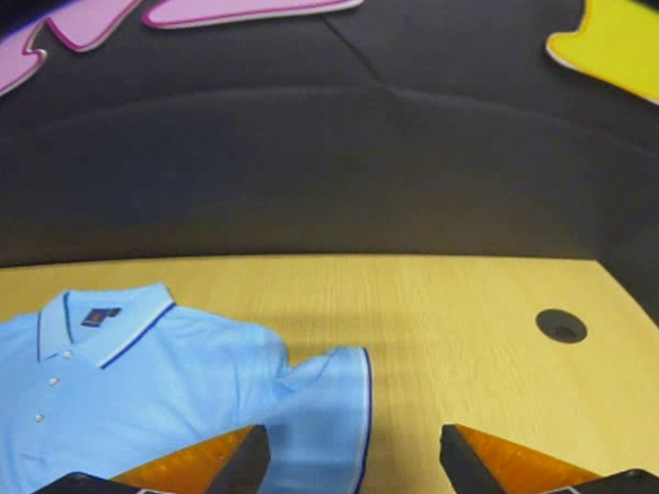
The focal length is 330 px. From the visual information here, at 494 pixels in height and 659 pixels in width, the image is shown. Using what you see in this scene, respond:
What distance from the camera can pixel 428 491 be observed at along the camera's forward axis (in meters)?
0.137

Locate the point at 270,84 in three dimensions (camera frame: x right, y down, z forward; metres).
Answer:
(-0.048, -0.150, 0.225)

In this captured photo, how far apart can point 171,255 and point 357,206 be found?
0.756 feet

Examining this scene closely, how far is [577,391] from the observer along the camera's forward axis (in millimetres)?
190

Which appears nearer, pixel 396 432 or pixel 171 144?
pixel 396 432

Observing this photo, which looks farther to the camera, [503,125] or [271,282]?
[271,282]

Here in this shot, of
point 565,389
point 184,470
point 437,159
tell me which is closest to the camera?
point 184,470

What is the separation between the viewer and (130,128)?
238 millimetres

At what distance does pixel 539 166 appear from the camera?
0.267 metres

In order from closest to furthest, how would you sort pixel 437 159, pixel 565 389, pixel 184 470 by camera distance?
pixel 184 470
pixel 565 389
pixel 437 159

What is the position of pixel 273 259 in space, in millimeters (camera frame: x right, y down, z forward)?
(-62, 15, 366)

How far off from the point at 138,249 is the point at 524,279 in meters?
0.466

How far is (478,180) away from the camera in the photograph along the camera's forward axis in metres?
0.292

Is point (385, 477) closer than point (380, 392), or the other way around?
point (385, 477)

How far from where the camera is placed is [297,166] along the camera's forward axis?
0.954 ft

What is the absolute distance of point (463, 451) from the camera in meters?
0.094

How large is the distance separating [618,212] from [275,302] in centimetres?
42.8

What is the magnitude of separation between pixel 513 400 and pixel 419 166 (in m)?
0.239

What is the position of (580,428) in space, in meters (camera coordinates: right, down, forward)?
(0.197, 0.146, 0.157)

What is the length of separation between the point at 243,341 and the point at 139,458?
137 millimetres

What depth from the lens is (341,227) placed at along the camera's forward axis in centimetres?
34.7

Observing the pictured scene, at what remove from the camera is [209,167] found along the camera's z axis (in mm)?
286

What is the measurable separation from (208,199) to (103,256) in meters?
0.201
